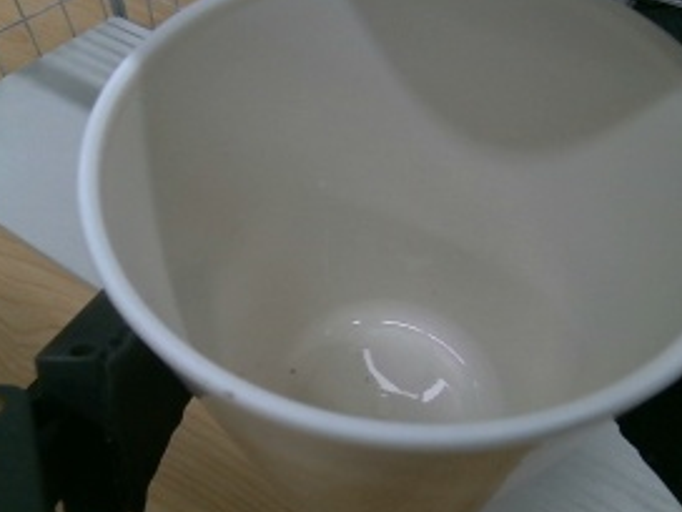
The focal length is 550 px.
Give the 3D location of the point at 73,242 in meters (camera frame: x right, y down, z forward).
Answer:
(-0.113, -0.006, 0.230)

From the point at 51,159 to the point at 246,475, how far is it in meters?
0.18

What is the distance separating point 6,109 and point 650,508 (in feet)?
1.09

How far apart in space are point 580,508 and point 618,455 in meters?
0.02

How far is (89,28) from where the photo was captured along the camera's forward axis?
35.1 centimetres

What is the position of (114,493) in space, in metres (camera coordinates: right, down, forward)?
(-0.028, 0.029, 0.067)

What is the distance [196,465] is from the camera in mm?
193

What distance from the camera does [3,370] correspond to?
0.21 m

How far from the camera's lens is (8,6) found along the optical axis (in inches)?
14.60

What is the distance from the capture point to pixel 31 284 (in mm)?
235

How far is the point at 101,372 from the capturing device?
63 mm

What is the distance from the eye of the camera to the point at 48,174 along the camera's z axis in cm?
25.4

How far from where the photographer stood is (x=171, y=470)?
0.19 meters

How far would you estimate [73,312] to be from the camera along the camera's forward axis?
0.23 meters

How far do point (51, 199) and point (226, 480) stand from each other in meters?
0.15

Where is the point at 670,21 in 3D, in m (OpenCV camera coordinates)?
(1.022, -0.727, 1.660)

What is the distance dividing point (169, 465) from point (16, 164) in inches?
6.45
